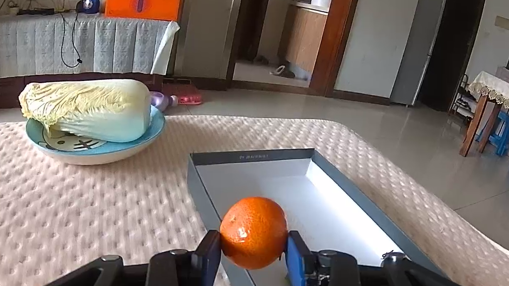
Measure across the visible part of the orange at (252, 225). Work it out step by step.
Real span: about 3.5 cm
Edges: (249, 197), (258, 268)
Span in pixels = sqrt((258 - 249)^2 + (268 - 197)^2) = 72 px
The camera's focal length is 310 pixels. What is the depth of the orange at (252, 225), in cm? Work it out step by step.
Depth = focal length * real span / span in pixels = 310 * 3.5 / 72 = 15.1 cm
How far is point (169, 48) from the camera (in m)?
1.55
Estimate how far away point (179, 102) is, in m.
1.81
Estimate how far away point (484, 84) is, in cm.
189.6
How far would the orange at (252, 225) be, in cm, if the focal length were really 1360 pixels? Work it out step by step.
Depth = focal length * real span / span in pixels = 1360 * 3.5 / 72 = 66.1 cm
